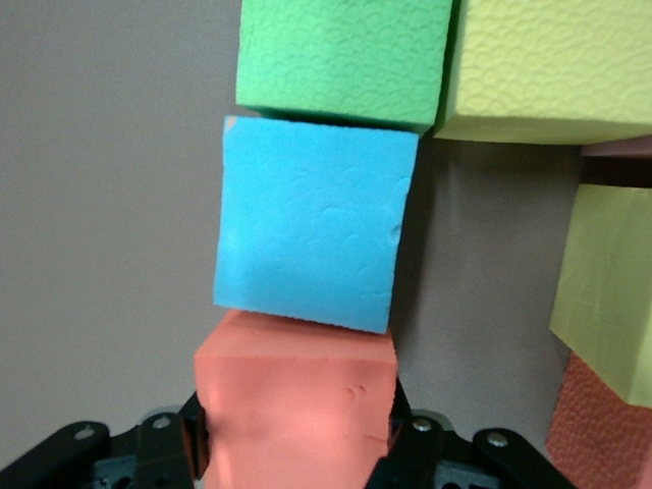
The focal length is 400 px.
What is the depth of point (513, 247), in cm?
16.8
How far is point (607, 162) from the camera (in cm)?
15.6
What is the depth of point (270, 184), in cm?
12.3
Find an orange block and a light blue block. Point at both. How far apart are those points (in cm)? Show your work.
Orange block: at (295, 391), depth ≈ 12.0 cm
Light blue block: at (311, 238), depth ≈ 12.4 cm
Gap in the image plane ≈ 4.7 cm
Depth gap = 12.4 - 12.0 = 0.4 cm
Distance = sqrt(gap in the image plane^2 + depth gap^2) = sqrt(4.7^2 + 0.4^2) = 4.7 cm
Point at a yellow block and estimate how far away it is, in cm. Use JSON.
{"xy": [554, 66], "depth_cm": 9.6}
